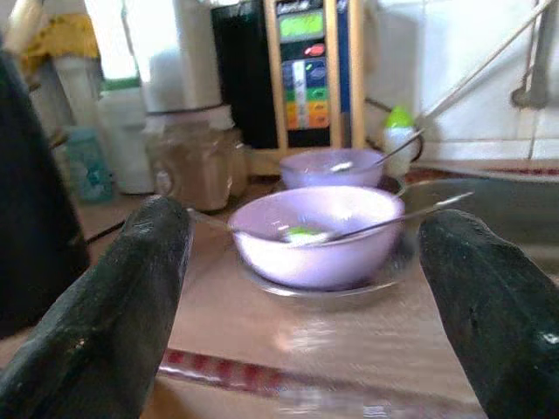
Q: Depth check: which is nearer the camera, the point at (500, 390) or the point at (120, 65)?
A: point at (500, 390)
Q: Next, the distance between the point at (408, 390) and the point at (420, 387). Report lengths in centimetres. Number only.
A: 0.8
Q: What's the distance between the point at (457, 316) and the point at (120, 65)? Report lengths in centimetres. Number only.
A: 65.6
